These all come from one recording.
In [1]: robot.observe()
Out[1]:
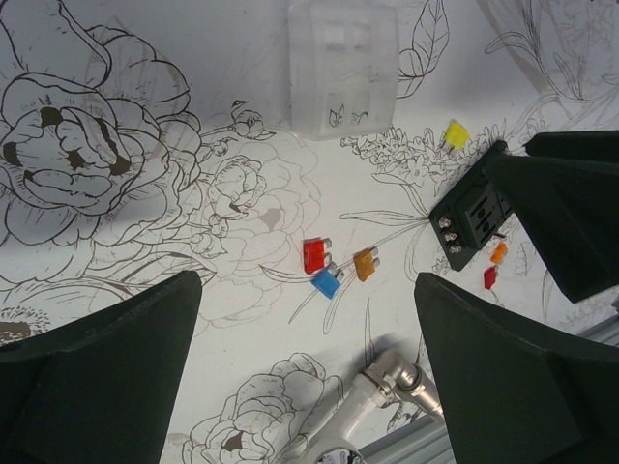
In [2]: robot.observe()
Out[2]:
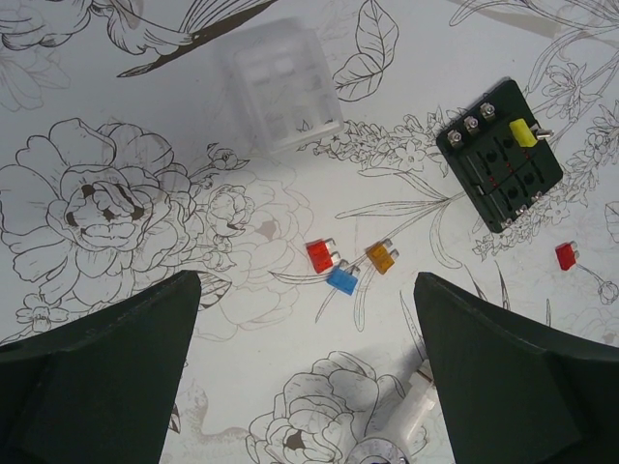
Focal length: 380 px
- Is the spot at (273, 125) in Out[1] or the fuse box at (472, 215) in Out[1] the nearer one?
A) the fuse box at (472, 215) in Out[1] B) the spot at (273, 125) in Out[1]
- B
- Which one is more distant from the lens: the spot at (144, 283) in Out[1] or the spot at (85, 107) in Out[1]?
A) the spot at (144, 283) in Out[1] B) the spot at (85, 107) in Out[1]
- A
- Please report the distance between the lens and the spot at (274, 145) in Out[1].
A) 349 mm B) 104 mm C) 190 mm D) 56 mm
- C
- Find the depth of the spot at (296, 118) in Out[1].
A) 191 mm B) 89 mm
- A
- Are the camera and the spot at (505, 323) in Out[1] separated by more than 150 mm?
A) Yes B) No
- B
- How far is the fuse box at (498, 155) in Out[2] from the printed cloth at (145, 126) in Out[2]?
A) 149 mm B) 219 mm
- B
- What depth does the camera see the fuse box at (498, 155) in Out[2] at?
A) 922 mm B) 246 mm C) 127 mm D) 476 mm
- B
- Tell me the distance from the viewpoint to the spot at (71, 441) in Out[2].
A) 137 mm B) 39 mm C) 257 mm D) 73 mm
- D
